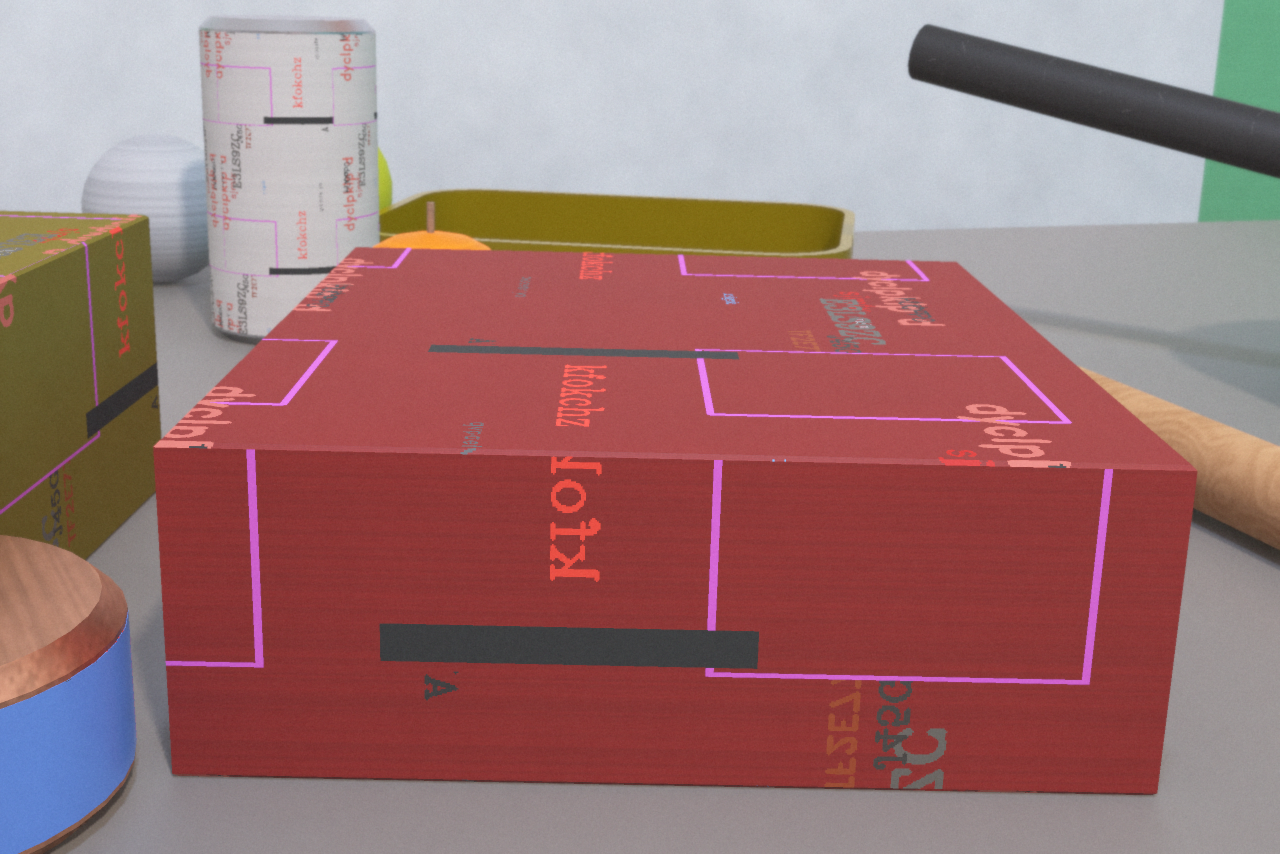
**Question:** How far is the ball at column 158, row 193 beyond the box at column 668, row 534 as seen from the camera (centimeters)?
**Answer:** 42.2

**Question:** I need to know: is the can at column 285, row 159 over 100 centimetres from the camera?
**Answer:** Nope

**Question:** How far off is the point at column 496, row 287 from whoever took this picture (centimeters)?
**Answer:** 41.1

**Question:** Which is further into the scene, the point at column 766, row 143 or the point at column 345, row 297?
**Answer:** point at column 766, row 143

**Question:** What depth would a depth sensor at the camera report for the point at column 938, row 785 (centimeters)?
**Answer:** 28.8

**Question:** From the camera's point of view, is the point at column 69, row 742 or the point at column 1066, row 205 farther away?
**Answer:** point at column 1066, row 205

